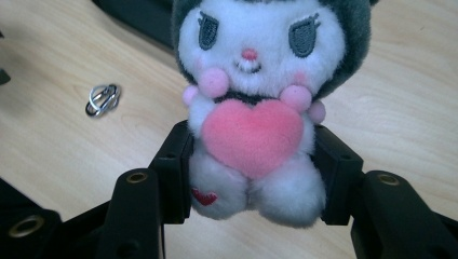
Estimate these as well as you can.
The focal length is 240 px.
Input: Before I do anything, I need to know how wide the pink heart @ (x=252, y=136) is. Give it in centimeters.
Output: Approx. 2.8 centimeters
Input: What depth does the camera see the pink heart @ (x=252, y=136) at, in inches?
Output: Approx. 2.8 inches
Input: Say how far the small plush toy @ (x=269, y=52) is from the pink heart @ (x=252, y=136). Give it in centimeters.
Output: Approx. 2.6 centimeters
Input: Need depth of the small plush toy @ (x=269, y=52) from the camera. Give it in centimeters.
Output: Approx. 7.0 centimeters
